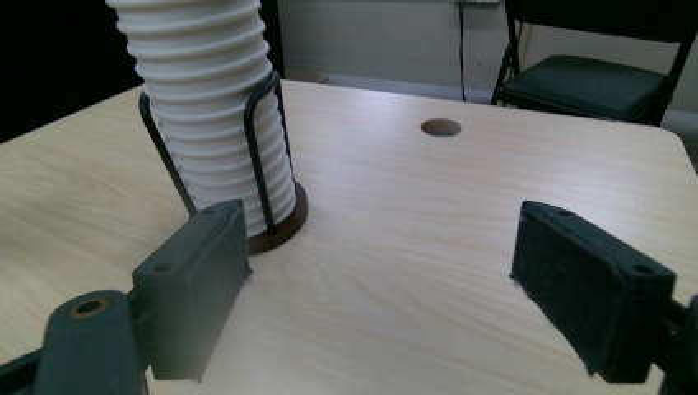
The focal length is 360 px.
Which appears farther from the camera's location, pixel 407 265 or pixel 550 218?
pixel 407 265

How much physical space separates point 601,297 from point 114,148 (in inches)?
20.97

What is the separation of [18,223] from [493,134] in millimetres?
513

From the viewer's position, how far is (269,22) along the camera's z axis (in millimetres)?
1415

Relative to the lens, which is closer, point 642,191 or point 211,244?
point 211,244

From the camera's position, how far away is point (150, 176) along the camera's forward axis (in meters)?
0.40

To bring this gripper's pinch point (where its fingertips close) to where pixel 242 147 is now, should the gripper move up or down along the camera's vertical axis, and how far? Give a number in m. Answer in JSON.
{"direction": "up", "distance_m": 0.041}

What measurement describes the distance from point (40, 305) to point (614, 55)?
5.457 feet

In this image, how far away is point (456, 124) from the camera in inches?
17.77

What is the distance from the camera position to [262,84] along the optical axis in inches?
9.51

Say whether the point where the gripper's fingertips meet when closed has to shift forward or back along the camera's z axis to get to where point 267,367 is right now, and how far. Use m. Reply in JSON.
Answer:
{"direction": "forward", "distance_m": 0.105}

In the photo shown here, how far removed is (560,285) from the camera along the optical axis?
80mm

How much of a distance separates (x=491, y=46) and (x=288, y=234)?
4.766 ft

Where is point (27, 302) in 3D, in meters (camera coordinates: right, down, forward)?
(-0.245, 0.080, 0.271)

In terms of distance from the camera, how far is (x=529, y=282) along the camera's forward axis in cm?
9.0

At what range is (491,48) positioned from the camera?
4.744 ft

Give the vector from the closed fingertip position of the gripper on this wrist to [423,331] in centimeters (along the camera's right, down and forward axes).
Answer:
(4.0, 8.0, 11.8)

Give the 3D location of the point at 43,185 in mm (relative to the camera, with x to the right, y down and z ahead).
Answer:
(-346, -14, 404)

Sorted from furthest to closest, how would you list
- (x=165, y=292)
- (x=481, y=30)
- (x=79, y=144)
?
(x=481, y=30)
(x=79, y=144)
(x=165, y=292)

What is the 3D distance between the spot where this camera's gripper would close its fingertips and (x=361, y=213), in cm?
21.5

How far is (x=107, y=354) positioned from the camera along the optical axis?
51 millimetres

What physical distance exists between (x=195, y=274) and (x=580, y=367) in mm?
229

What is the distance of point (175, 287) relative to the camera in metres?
0.07

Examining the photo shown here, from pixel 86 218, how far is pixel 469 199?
1.218ft

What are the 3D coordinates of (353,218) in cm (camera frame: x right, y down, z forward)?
(0.4, 1.9, 32.3)

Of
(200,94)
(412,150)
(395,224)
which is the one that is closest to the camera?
(200,94)

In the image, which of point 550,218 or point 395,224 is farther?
point 395,224
